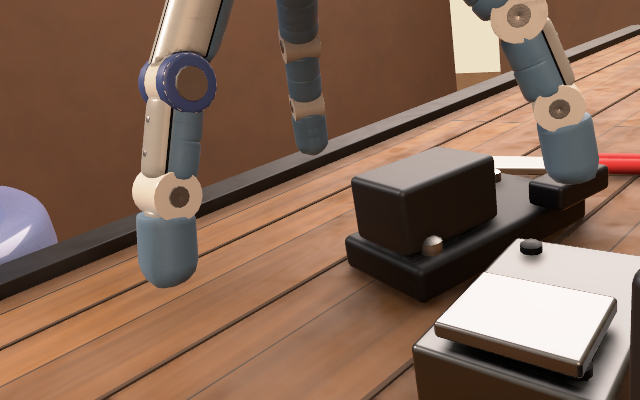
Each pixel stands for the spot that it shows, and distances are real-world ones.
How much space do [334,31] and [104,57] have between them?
4.332 ft

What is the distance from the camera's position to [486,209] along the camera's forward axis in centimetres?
38.7

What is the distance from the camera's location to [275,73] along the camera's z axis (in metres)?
2.795

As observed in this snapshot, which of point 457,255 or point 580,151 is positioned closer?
point 580,151

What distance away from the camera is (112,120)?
7.454ft

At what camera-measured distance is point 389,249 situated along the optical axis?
375 millimetres

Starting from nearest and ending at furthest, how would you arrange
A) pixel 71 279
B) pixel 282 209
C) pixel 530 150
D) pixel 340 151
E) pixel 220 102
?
pixel 71 279 < pixel 282 209 < pixel 530 150 < pixel 340 151 < pixel 220 102

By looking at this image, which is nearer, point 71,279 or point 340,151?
point 71,279

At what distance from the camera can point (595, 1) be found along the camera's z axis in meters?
3.776

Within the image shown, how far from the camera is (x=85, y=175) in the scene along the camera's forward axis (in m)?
2.230

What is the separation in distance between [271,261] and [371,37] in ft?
9.752

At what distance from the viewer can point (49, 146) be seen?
2123mm

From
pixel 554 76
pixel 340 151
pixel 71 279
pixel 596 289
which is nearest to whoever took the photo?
pixel 554 76

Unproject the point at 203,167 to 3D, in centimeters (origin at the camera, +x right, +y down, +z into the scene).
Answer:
(-56.7, -15.8, 259.2)

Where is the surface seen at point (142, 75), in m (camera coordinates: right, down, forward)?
(-0.054, -0.038, 0.162)

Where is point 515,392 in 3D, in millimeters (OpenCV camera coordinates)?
(76, 74, 206)

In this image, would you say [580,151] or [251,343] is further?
[251,343]

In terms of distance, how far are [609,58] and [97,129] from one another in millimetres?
1905

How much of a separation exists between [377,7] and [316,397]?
10.550 feet

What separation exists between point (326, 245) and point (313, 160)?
0.248 meters

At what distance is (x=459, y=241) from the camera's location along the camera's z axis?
372 mm

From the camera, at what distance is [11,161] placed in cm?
204.2

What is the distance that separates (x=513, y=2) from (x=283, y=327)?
0.255 m
